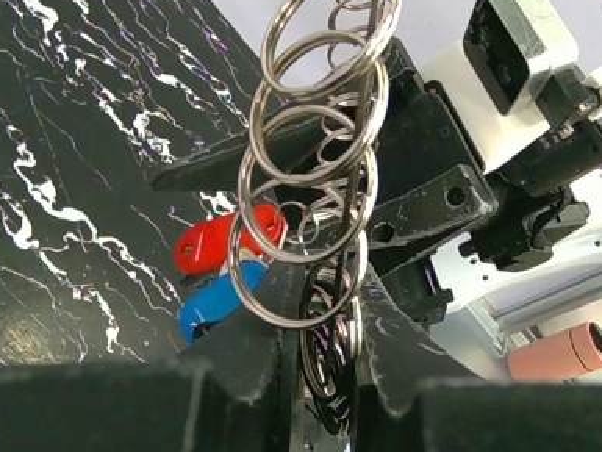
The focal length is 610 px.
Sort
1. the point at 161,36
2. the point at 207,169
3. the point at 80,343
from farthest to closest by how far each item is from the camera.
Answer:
the point at 161,36
the point at 80,343
the point at 207,169

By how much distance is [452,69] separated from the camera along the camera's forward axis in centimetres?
26.8

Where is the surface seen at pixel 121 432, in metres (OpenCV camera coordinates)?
(-0.012, 0.013, 0.041)

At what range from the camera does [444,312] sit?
0.56 meters

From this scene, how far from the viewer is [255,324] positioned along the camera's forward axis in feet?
0.32

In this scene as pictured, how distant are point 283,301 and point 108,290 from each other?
42.7cm

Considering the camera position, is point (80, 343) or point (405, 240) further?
point (80, 343)

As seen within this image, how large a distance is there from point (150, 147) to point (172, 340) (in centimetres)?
19.4

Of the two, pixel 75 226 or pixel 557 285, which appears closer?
pixel 75 226

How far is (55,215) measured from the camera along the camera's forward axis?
50.4 centimetres

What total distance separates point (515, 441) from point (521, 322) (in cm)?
95.7

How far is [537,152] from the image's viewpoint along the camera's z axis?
0.981ft

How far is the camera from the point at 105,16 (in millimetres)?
644

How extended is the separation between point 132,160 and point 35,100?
98 millimetres

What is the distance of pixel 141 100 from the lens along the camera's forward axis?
627mm

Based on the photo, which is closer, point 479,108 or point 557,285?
point 479,108

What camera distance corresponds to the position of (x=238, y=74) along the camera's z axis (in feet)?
2.51

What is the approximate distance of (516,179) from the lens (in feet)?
1.02

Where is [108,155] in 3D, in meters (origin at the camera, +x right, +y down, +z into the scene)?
(-0.176, -0.065, 0.568)

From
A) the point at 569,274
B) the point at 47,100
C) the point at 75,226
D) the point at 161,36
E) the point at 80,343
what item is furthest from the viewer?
the point at 569,274

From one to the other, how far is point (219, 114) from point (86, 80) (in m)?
0.16

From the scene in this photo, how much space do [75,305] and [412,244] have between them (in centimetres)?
31.8

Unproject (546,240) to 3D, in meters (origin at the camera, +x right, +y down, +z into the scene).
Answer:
(0.154, 0.009, 0.374)
